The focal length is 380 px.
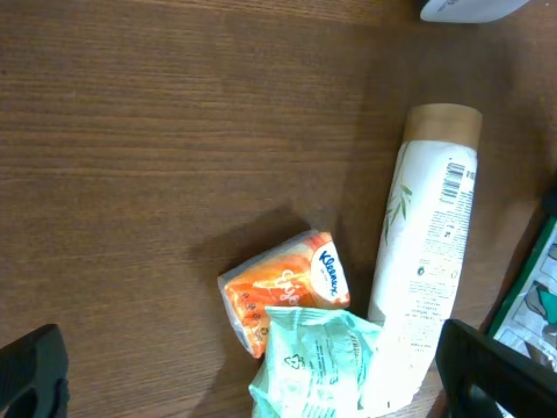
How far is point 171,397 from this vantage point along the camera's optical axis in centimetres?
22.8

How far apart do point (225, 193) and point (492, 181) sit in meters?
0.231

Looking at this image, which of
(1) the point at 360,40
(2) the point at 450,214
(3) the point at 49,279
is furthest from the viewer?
(1) the point at 360,40

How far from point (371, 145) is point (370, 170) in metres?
0.018

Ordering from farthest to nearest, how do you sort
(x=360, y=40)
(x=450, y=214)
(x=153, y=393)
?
1. (x=360, y=40)
2. (x=450, y=214)
3. (x=153, y=393)

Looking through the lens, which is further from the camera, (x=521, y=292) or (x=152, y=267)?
(x=521, y=292)

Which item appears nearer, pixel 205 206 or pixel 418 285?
pixel 205 206

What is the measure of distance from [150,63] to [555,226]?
1.119 feet

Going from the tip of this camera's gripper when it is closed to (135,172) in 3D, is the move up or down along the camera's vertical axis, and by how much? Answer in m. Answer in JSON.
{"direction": "up", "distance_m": 0.056}

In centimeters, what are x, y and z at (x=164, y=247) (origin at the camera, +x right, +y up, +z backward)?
(-7.0, -2.4, -22.7)

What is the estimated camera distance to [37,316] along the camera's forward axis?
200 millimetres

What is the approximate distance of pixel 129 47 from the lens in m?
0.220

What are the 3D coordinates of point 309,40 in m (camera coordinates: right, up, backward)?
(0.021, 0.118, -0.265)

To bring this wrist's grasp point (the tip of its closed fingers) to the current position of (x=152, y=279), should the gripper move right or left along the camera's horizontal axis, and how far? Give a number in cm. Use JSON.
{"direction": "left", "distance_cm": 6.9}

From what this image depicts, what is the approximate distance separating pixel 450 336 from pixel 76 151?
0.205m

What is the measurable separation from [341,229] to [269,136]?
3.28 inches

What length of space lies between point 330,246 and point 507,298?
18.6 centimetres

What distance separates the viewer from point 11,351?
2.83 inches

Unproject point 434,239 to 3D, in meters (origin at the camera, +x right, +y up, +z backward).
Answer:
(0.102, -0.020, -0.254)

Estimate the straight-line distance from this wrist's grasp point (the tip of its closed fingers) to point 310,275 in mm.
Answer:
139

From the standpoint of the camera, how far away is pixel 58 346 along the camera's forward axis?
8.9 cm

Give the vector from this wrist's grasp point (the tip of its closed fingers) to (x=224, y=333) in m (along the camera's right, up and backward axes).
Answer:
(-0.028, -0.046, -0.146)

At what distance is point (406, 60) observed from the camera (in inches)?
11.63

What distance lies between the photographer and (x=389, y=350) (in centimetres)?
24.8

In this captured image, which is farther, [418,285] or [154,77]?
[418,285]

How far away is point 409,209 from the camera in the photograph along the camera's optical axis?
251 millimetres

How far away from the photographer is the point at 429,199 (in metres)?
0.247
